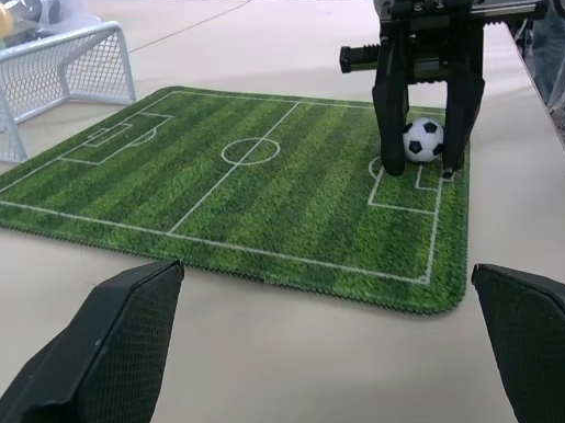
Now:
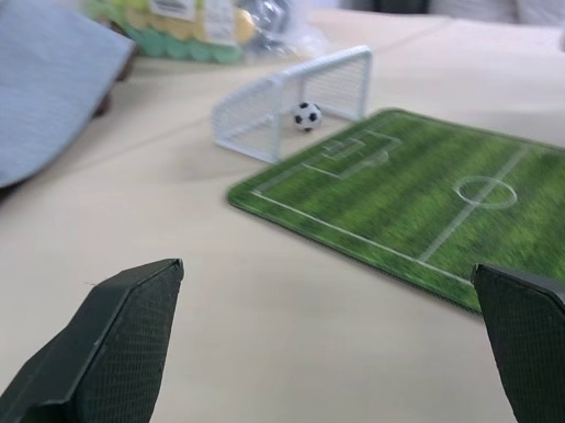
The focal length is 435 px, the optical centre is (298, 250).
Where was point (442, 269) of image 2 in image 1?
[191, 235]
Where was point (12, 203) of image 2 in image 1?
out of view
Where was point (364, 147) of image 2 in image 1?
[131, 128]
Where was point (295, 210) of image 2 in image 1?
[35, 209]
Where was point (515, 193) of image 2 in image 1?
[279, 147]
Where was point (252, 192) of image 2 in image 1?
out of view
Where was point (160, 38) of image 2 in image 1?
out of view
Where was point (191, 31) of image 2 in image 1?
out of view
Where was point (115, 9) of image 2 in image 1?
out of view
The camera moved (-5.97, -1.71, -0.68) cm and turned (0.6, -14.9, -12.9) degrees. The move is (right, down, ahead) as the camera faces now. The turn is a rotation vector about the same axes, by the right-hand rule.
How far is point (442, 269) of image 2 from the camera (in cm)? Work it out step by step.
In image 1: (191, 235)
Lens distortion: small
Corrected for the turn = (191, 235) rotated by (-0.6, 14.9, 12.9) degrees = (311, 230)
Disparity in x = 311 - 442 = -131 px
Pixels from centre = 311 - 298 = 13 px
Depth = (focal length * move right - pixels from centre * move ahead) / disparity = (435 * (-5.97) - 13 * (-0.68)) / (-131) = (-2596.95 - (-8.84)) / (-131) = -2588.11 / (-131) = 19.8 cm
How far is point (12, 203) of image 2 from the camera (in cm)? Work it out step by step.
In image 1: out of view, so can't triangulate
Estimated depth ~ 23.9 cm
